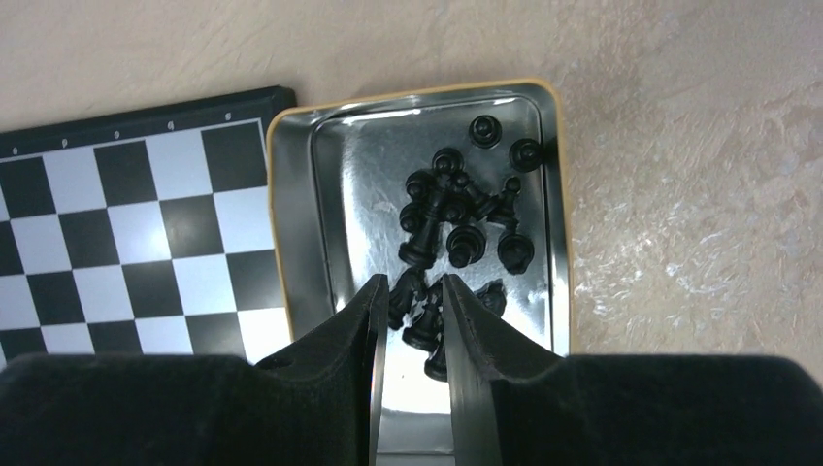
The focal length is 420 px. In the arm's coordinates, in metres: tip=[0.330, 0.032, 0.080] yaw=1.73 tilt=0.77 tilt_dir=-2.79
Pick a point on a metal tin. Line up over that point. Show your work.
Metal tin: pixel (349, 146)
Going straight down, the gripper lands at: (437, 254)
Error right in the image: about -0.045 m
Error up in the image: about 0.053 m
Image right, in the arm's axes = (cos(yaw), sin(yaw)) = (cos(1.73), sin(1.73)) = (-0.159, 0.987)
Image up, in the arm's axes = (-sin(yaw), cos(yaw)) = (-0.987, -0.159)
Move = error right * image right + error up * image up = -0.045 * (-0.159, 0.987) + 0.053 * (-0.987, -0.159) = (-0.045, -0.053) m
Target = tip + move = (0.330, 0.032) + (-0.045, -0.053) = (0.285, -0.021) m
Distance to move = sqrt((-0.045)^2 + (-0.053)^2) = 0.070 m
Lined up to begin with (within 0.02 m)? 0.070 >= 0.02, so no
